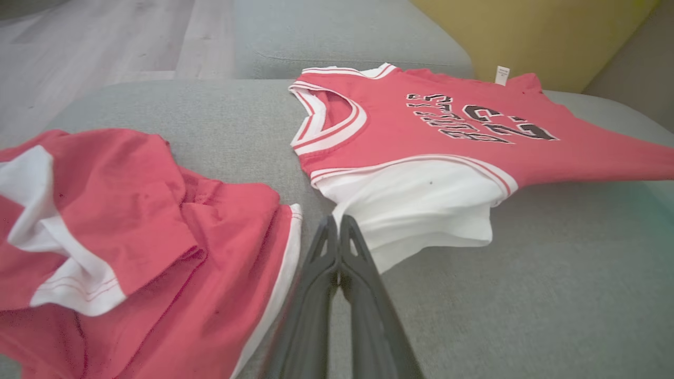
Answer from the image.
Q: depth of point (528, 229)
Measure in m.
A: approx. 0.235 meters
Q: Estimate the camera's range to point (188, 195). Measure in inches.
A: approx. 7.9 inches
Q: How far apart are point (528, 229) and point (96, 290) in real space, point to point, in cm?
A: approx. 32.3 centimeters
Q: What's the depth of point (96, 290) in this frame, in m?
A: approx. 0.128 meters
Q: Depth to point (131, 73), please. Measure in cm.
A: approx. 95.1 centimeters
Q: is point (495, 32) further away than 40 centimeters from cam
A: yep
